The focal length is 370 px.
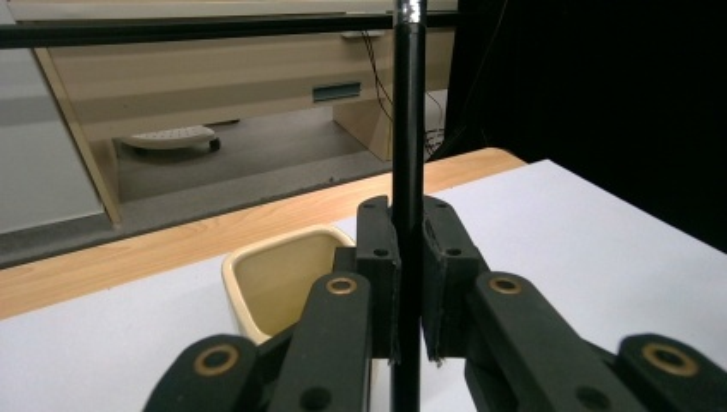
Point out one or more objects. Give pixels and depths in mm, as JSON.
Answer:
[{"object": "rod", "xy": [408, 136], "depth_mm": 92}]

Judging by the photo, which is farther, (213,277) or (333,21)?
(333,21)

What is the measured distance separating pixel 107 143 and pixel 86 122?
0.476m

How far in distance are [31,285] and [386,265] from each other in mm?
436

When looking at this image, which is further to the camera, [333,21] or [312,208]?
[333,21]

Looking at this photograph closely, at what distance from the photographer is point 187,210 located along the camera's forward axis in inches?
56.81

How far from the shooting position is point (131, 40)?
34.34 inches

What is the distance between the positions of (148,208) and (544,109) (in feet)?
4.949

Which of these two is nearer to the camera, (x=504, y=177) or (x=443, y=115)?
(x=504, y=177)

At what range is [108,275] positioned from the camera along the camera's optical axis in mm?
373

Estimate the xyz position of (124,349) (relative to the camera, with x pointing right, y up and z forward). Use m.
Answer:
(-0.186, -0.111, 0.287)

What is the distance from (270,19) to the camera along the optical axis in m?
1.045

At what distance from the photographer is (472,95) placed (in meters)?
1.373

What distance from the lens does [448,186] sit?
54.4 cm

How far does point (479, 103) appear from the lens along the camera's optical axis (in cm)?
140.4

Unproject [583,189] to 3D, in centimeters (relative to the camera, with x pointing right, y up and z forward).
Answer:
(30.5, 2.3, 51.4)

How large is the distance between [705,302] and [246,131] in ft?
6.611

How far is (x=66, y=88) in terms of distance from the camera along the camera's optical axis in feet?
3.585
